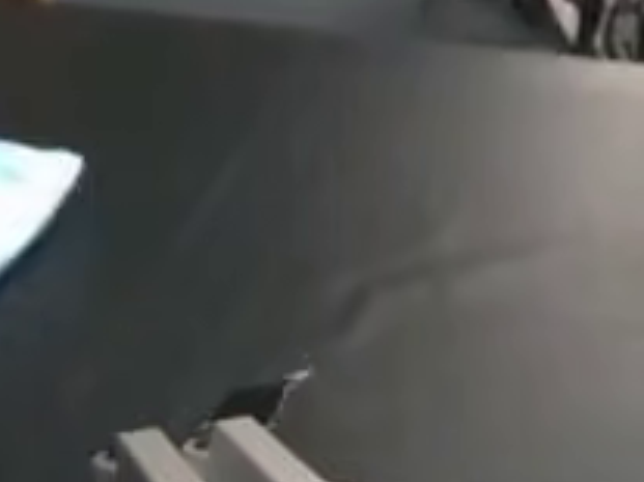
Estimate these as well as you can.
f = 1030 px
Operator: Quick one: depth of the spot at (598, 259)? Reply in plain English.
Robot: Along the camera's viewing axis, the spot at (598, 259) is 47.2 centimetres out.
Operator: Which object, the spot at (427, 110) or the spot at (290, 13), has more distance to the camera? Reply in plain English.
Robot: When the spot at (427, 110) and the spot at (290, 13) are compared by camera distance, the farther is the spot at (290, 13).
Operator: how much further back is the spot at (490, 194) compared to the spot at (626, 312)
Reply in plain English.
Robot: With the spot at (626, 312) set to zero depth, the spot at (490, 194) sits at 9.3 centimetres.
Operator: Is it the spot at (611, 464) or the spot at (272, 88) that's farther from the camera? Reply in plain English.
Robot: From the camera's viewpoint, the farther of the spot at (611, 464) and the spot at (272, 88) is the spot at (272, 88).
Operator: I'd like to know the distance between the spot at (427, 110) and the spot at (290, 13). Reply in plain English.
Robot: distance from the spot at (427, 110) to the spot at (290, 13) is roughly 288.6 centimetres
